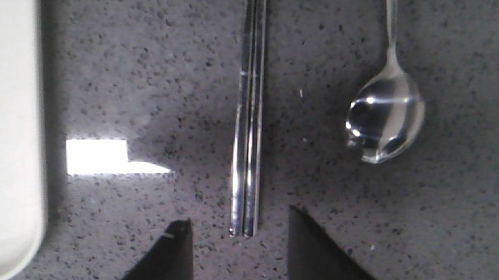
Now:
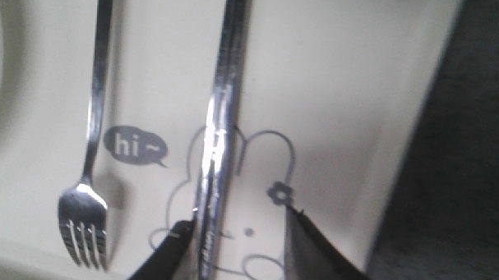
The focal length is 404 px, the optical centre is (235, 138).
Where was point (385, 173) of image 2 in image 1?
[39, 71]
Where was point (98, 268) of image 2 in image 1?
out of view
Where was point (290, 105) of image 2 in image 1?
out of view
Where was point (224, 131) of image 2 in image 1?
out of view
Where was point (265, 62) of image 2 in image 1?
out of view
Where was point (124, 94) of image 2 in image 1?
out of view
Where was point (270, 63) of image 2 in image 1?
out of view
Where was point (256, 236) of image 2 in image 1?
out of view
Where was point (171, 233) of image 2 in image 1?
on the gripper
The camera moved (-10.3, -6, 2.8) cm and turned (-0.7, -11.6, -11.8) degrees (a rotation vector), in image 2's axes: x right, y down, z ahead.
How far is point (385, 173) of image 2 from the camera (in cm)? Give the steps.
In image 1: (39, 71)
Lens distortion: small
Corrected for the turn = (39, 71) rotated by (0.7, 11.6, 11.8) degrees = (148, 43)
Shift in x = 148 − 385 = -237 px
Pixels from centre = 148 − 235 = -87 px
Depth = (focal length × move right − pixels from centre × move ahead) / shift = (404 × (-10.3) − (-87) × 2.8) / (-237) = (-4161.2 − (-243.6)) / (-237) = -3917.6 / (-237) = 16.5 cm
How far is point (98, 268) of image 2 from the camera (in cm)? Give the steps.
In image 1: out of view, so can't triangulate
Depth ≈ 20.4 cm
